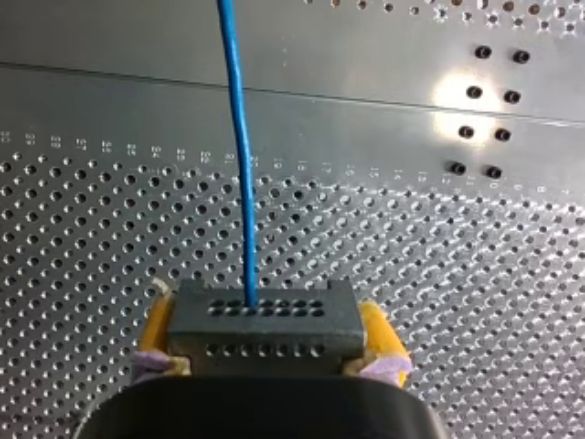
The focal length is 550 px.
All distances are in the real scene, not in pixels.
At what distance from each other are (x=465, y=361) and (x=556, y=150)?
0.201 m

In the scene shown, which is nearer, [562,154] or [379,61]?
[379,61]

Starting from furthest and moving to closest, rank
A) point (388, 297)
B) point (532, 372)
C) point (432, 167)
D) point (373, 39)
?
point (532, 372), point (388, 297), point (432, 167), point (373, 39)

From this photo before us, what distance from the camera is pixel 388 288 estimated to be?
490 mm

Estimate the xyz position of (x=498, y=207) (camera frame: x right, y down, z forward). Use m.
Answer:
(0.172, -0.010, 0.475)

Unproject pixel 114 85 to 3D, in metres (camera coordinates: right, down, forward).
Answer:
(-0.139, -0.105, 0.425)

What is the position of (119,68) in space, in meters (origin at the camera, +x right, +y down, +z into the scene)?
(-0.133, -0.116, 0.421)

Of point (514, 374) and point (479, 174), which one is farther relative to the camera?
point (514, 374)

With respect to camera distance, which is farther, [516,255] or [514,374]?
[514,374]

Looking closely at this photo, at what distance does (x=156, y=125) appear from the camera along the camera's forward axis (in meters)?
0.435

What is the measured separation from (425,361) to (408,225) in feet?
0.436

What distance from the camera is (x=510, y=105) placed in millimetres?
450

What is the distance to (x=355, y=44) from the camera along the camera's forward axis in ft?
1.407

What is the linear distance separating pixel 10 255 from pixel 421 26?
1.253 ft

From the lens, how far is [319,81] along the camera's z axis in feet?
1.427

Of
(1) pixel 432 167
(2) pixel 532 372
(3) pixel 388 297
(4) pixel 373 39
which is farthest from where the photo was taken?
(2) pixel 532 372

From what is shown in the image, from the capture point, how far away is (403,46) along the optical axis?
0.432m

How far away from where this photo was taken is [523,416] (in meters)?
0.537

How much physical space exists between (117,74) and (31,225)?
0.482ft

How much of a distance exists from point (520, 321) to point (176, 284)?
309 mm

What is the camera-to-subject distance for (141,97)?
0.429 metres

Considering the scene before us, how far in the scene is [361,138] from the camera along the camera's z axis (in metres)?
0.450
